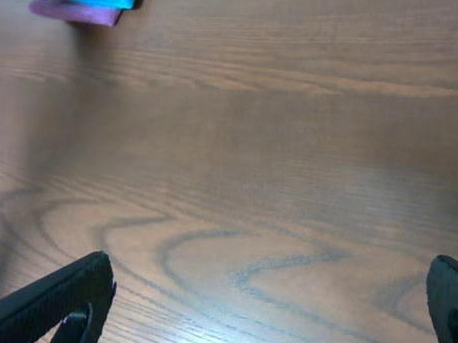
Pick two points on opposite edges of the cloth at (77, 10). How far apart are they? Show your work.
Physical size ≈ 15.6 cm
Edge pixels: (30, 4), (119, 16)
Apparent size = √((119 − 30)² + (16 − 4)²) = 90 px
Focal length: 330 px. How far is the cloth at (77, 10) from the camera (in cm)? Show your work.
Depth = focal length × physical size / apparent size = 330 × 15.6 / 90 = 57.2 cm
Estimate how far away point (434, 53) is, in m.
0.37
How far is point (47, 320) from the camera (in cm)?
7.0
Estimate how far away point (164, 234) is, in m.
0.37
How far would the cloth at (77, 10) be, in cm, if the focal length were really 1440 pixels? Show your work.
Depth = focal length × physical size / apparent size = 1440 × 15.6 / 90 = 249.6 cm
